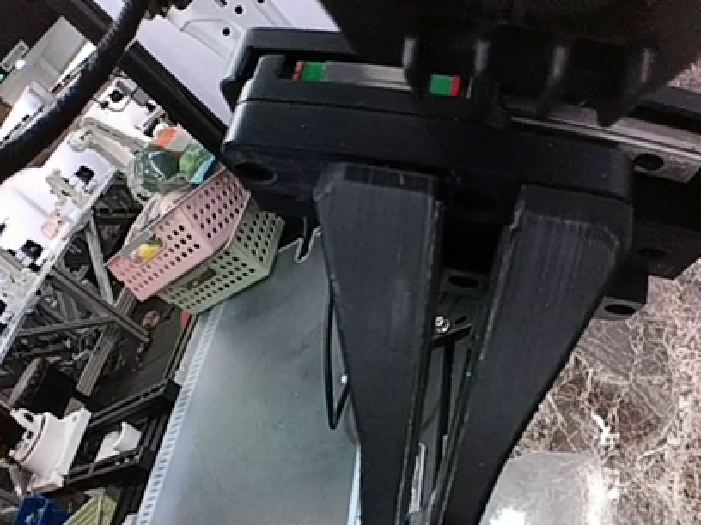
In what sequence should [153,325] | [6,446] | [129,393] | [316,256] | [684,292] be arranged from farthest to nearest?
[153,325] > [129,393] > [6,446] > [316,256] > [684,292]

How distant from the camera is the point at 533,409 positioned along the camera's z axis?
89mm

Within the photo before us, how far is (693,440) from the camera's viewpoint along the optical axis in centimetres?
28.8

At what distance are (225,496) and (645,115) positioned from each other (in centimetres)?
56.9

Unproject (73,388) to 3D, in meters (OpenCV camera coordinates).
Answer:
(-1.502, 0.645, 2.884)

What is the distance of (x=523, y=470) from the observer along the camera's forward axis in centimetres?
35.6

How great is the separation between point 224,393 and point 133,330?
9.875 ft

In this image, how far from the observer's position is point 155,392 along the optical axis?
808mm

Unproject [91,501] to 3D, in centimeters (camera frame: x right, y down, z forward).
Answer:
(-66.7, 58.7, 130.9)

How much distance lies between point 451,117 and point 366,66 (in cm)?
1.8

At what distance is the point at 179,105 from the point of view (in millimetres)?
720

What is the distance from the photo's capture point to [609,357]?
36.9 cm

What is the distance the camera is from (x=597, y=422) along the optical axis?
0.343 m

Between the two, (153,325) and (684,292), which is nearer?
(684,292)

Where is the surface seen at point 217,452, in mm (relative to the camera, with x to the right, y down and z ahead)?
(-153, 212, 632)

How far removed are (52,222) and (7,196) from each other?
0.346 m

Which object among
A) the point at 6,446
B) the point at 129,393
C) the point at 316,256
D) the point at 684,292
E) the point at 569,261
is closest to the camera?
the point at 569,261

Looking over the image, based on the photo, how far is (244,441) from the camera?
60.8 cm

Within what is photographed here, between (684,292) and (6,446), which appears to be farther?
(6,446)

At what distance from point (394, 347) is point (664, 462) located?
28.4 cm

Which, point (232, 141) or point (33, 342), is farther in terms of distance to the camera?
point (33, 342)

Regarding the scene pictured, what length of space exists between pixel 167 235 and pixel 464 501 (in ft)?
2.394

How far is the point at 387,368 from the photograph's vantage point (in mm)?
92
